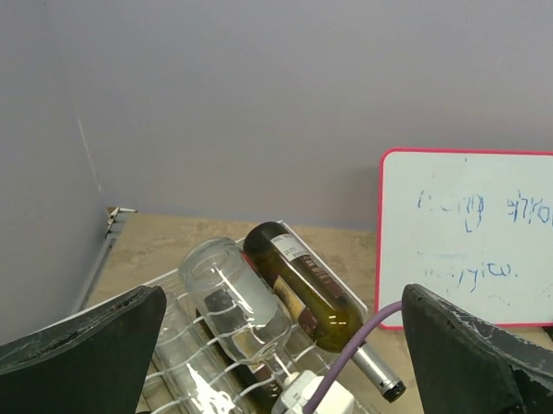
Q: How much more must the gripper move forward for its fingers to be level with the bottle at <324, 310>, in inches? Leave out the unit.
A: 7
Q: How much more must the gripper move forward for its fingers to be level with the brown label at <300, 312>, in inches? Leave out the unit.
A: 7
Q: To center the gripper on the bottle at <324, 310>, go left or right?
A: right
